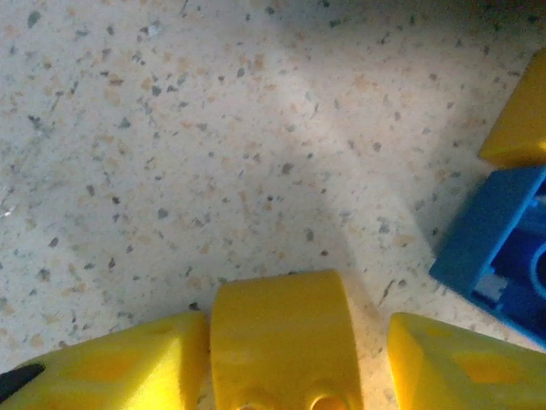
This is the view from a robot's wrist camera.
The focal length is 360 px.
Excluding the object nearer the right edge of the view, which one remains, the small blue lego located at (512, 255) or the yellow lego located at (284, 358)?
The yellow lego
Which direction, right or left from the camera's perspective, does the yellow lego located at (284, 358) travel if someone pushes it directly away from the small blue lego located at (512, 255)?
Left
